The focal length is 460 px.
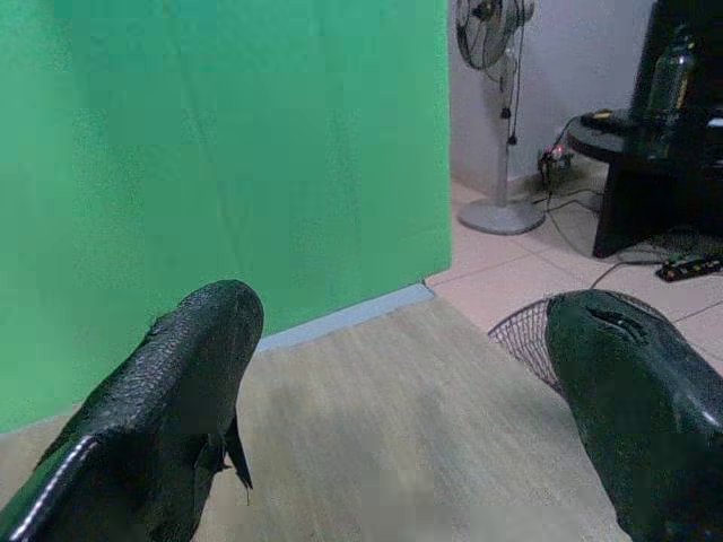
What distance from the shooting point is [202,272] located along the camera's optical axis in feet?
0.947

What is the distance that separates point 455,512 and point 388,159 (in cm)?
21.4

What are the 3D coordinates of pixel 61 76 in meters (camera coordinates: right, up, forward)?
(-0.145, 0.094, 0.219)

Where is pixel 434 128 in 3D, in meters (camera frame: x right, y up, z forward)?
(0.047, 0.100, 0.317)

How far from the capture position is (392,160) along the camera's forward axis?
314 mm

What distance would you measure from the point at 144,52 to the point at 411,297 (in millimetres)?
247

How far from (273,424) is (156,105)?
19.2 cm

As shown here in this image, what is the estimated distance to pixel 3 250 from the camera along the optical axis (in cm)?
23.8

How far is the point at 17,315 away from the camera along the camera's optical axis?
0.254 meters

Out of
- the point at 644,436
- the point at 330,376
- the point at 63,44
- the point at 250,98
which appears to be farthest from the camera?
the point at 330,376

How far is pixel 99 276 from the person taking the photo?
0.264 m

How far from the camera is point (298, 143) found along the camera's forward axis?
0.281 metres

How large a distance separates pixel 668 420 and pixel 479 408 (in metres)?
0.220

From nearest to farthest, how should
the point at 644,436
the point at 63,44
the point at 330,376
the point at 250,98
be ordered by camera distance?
the point at 644,436, the point at 63,44, the point at 250,98, the point at 330,376

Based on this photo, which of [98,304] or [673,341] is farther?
[98,304]

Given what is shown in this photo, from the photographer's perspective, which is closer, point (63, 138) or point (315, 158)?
point (63, 138)

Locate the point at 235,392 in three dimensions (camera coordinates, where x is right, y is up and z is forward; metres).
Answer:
(-0.025, -0.022, 0.086)

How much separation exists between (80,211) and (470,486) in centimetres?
24.9

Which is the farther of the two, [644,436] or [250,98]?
[250,98]

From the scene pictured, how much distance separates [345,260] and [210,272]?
0.093m

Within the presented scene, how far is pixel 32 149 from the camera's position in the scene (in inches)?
8.89

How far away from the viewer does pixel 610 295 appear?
0.089m

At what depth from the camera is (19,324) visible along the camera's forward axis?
25.7 centimetres
